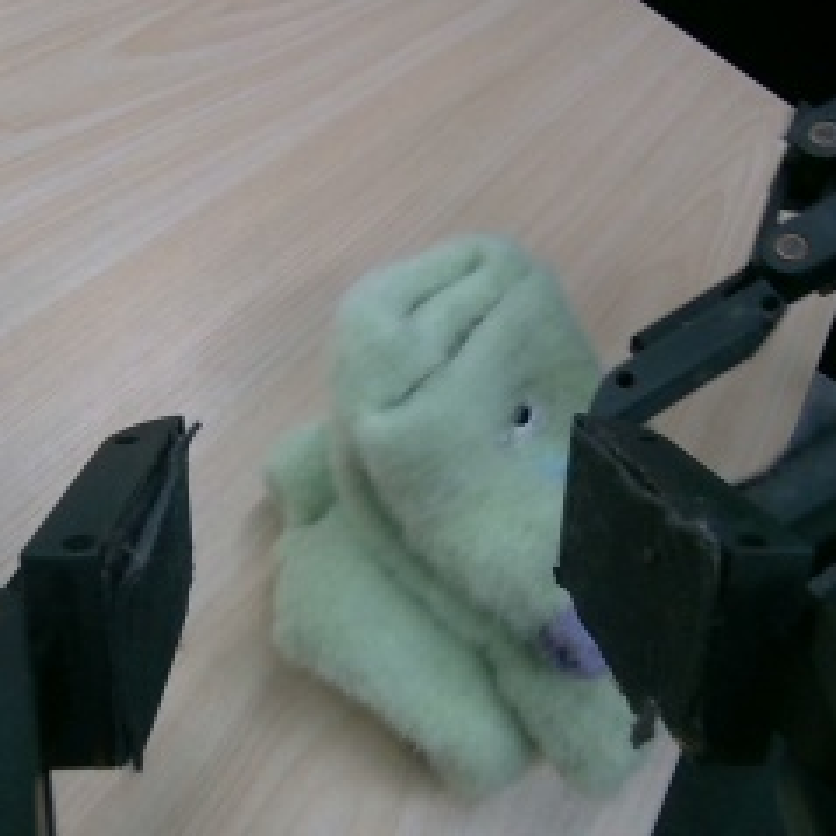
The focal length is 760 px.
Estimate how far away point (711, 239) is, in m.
0.300
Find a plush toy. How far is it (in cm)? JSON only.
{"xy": [428, 617], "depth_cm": 15.1}
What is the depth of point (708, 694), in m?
0.070
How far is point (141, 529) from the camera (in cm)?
7.9
